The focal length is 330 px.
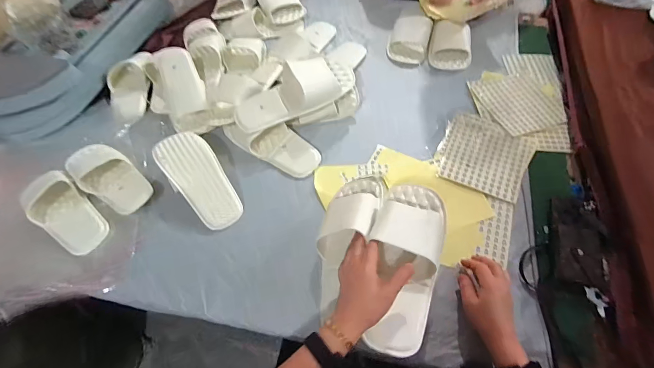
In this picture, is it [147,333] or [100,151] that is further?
[147,333]

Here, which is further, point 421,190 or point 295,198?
point 295,198

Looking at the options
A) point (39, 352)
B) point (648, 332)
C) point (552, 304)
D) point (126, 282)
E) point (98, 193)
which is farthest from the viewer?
point (39, 352)

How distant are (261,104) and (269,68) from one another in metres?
0.219

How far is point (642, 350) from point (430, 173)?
1.341 feet

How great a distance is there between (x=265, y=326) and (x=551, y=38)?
98.5 cm

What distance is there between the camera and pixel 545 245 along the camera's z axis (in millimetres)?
555

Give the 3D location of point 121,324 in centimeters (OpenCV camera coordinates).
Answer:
(-64.7, 44.5, 106.1)

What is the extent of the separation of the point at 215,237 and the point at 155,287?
12.5 cm

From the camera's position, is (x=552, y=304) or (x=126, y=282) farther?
(x=126, y=282)

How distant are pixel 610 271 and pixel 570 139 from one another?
30.0 cm

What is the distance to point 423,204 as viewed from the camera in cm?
54.3

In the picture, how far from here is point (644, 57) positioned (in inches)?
25.54

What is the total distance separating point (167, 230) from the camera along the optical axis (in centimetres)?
62.1

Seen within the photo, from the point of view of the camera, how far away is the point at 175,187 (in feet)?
2.118

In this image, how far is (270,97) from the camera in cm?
70.9

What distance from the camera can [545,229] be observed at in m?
0.570

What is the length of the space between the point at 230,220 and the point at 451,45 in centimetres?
67.7

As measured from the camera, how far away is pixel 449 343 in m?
0.492

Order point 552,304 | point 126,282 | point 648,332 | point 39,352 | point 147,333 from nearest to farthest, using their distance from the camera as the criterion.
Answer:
point 648,332, point 552,304, point 126,282, point 39,352, point 147,333

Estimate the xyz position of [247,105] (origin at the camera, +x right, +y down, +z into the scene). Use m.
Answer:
(-0.161, -0.161, 0.694)

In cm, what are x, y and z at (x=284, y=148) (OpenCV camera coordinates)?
(-8.8, -7.5, 70.6)

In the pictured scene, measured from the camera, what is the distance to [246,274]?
0.579 metres
